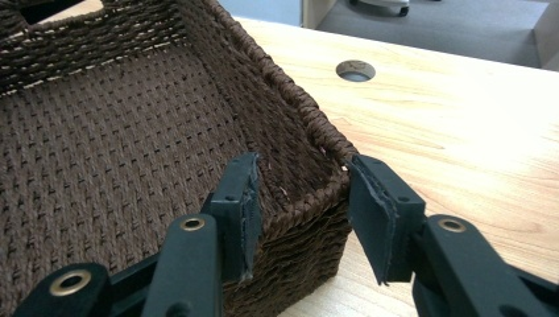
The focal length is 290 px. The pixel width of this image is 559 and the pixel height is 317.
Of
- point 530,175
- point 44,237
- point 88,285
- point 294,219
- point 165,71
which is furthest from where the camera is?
point 165,71

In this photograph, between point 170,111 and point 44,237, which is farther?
point 170,111

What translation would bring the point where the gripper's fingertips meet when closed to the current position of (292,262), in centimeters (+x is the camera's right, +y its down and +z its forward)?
(-0.2, 4.5, 3.1)

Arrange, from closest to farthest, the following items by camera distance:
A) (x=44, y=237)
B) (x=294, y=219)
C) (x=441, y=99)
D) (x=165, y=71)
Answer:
(x=294, y=219) → (x=44, y=237) → (x=441, y=99) → (x=165, y=71)

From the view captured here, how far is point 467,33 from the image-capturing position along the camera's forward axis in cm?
153.2

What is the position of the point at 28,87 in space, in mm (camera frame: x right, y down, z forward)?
(-293, -82, 333)

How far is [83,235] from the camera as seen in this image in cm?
22.4

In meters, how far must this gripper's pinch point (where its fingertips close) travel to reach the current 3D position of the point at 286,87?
0.091

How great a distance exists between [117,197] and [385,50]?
369 millimetres

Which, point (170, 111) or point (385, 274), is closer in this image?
point (385, 274)

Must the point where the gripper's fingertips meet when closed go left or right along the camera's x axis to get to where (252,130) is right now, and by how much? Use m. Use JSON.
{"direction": "left", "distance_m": 0.034}

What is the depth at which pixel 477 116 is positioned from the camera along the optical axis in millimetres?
302

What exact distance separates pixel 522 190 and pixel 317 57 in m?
0.271

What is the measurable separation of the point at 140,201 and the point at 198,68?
187mm

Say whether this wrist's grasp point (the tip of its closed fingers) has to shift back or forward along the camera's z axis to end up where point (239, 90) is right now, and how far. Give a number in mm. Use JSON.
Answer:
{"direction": "forward", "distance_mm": 159}

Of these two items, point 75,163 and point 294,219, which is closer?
point 294,219

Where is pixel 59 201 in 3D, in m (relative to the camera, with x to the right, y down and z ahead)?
(-0.188, 0.037, 0.244)

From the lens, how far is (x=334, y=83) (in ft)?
1.149

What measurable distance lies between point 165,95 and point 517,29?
1.954 metres

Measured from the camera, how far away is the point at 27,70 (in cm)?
32.0

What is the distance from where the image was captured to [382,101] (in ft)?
1.068

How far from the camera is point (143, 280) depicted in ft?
0.209

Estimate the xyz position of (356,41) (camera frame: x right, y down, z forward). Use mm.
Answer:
(112, -168, 412)

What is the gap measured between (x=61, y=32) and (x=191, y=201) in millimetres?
257

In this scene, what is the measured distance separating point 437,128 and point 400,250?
0.261 m

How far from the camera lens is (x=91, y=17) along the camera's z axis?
1.065ft

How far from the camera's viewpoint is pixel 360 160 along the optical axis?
99mm
